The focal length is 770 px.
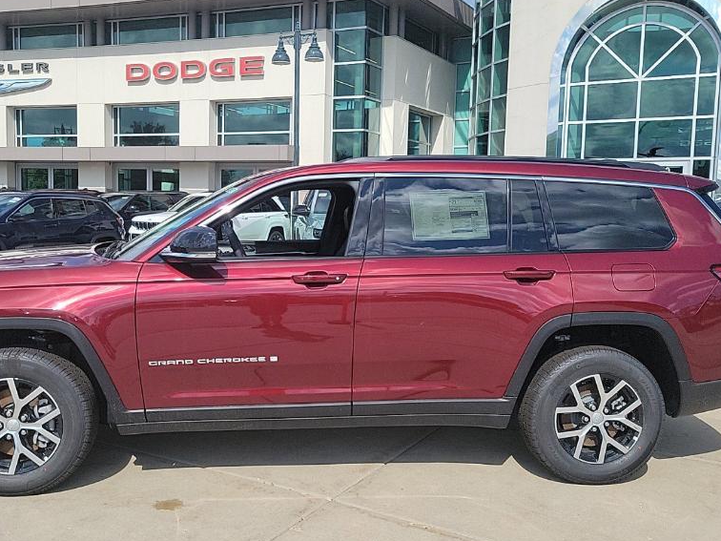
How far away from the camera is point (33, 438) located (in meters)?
3.94

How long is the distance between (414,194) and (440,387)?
106 cm

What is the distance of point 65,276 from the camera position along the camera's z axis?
3.87 metres

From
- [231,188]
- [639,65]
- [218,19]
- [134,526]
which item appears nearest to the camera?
[134,526]

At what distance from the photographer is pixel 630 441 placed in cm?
431

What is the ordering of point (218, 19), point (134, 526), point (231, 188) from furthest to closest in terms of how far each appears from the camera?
point (218, 19) > point (231, 188) > point (134, 526)

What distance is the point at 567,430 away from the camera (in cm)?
431

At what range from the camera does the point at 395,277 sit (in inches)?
159

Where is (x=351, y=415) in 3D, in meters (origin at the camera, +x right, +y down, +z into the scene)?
(-0.05, 0.78, 4.13)

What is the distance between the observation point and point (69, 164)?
3369 cm

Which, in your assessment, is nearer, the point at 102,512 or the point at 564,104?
the point at 102,512

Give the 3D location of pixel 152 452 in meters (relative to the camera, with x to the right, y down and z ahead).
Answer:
(-1.27, 1.11, 4.60)

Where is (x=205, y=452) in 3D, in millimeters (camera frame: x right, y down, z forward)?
(-948, 1114, 4624)

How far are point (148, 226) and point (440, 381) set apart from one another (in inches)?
473

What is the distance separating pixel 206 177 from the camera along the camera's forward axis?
31.7 meters

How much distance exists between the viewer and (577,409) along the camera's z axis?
4.26m

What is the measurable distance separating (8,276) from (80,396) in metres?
0.73

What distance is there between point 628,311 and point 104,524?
2.92m

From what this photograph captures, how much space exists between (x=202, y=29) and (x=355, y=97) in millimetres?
7348

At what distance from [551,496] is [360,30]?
26.9 metres

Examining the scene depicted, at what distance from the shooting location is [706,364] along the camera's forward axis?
170 inches

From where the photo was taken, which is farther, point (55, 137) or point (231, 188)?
point (55, 137)

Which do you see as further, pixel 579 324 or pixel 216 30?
pixel 216 30
